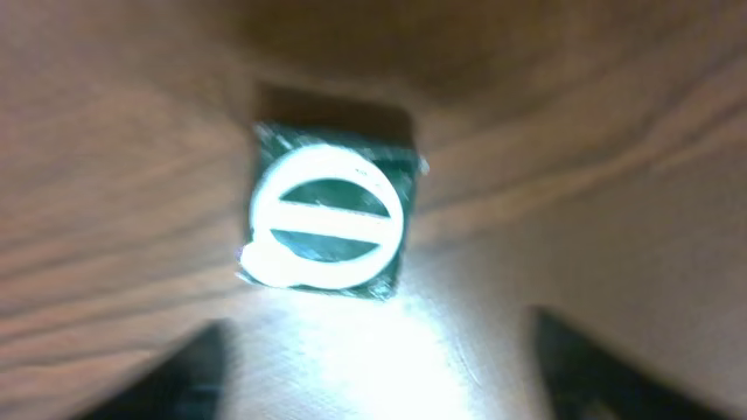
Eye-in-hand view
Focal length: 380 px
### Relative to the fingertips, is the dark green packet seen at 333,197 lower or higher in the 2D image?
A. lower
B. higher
B

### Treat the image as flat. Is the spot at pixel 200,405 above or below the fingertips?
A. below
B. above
A

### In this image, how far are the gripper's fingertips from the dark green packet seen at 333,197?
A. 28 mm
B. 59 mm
B

